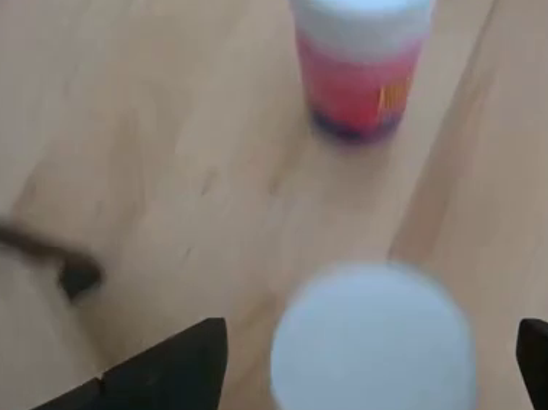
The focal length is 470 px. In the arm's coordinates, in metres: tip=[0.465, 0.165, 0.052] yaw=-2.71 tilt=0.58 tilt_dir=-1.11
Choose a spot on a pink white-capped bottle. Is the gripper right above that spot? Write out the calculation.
Pink white-capped bottle: pixel (365, 58)
Where the gripper would land: (378, 336)
Error right in the picture ~ -0.002 m
Error up in the picture ~ 0.072 m
Picture right, in the arm's axes = (cos(yaw), sin(yaw)) = (cos(-2.71), sin(-2.71)) = (-0.908, -0.418)
Picture up, in the arm's axes = (-sin(yaw), cos(yaw)) = (0.418, -0.908)
Move = error right * picture right + error up * picture up = -0.002 * (-0.908, -0.418) + 0.072 * (0.418, -0.908) = (0.032, -0.065) m
New position = tip + move = (0.465, 0.165) + (0.032, -0.065) = (0.497, 0.100) m
Length of the move = sqrt(0.032**2 + (-0.065)**2) = 0.072 m
Lined up (within 0.02 m)? 0.072 >= 0.02, so no
